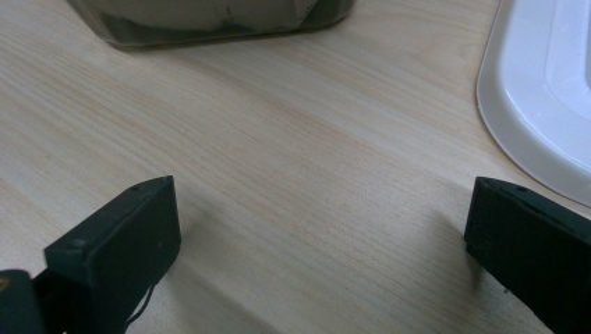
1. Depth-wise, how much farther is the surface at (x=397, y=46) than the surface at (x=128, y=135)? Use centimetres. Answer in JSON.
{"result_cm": 2.2}
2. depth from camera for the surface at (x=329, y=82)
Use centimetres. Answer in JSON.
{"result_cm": 12.7}
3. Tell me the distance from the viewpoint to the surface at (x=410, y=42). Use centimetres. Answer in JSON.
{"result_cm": 13.9}
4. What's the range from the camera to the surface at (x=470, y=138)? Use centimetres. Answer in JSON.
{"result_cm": 11.5}
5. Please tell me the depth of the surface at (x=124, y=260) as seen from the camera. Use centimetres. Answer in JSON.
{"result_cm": 5.9}
